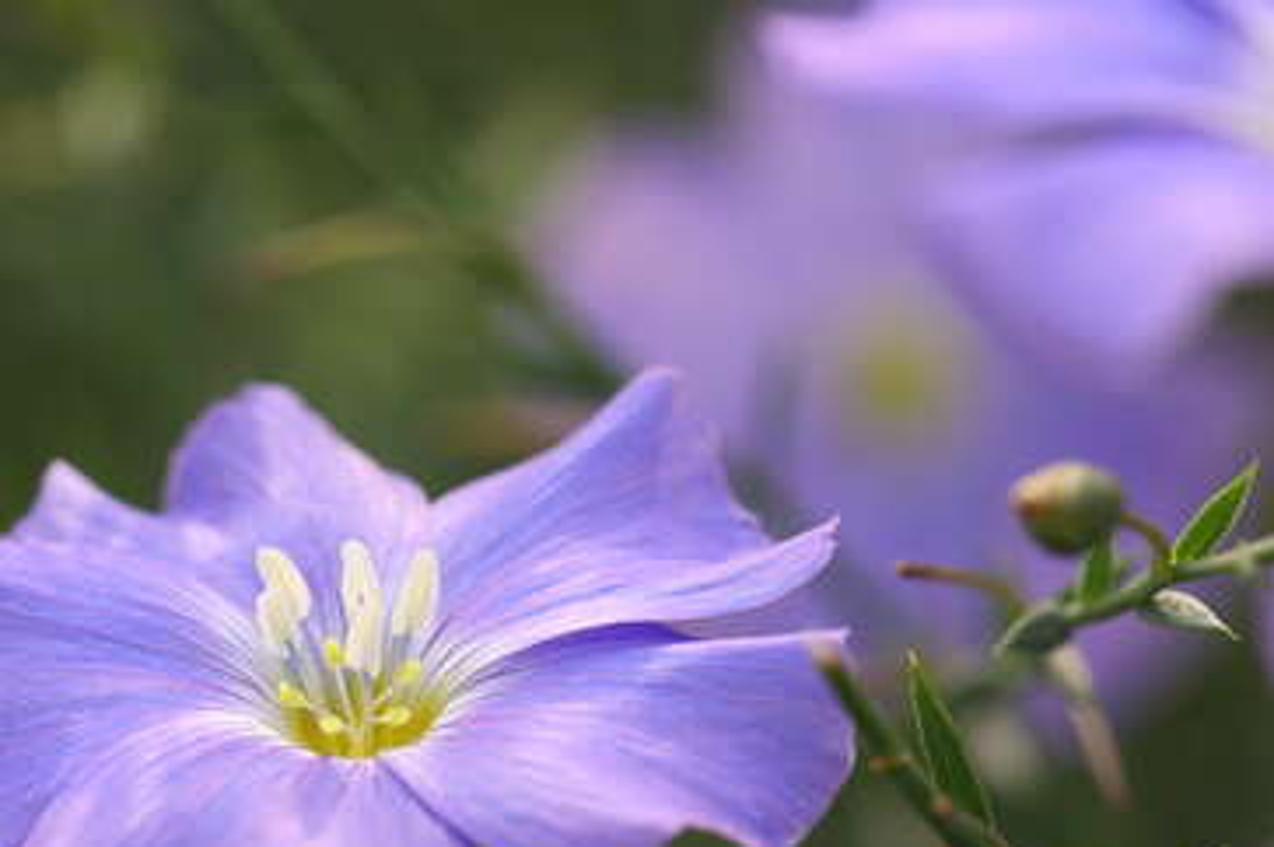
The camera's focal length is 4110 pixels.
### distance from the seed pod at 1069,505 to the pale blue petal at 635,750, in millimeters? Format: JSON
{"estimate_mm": 17}

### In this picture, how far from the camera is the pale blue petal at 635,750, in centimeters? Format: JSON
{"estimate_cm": 14.2}

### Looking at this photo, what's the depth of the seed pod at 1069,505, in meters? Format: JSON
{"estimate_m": 0.142}

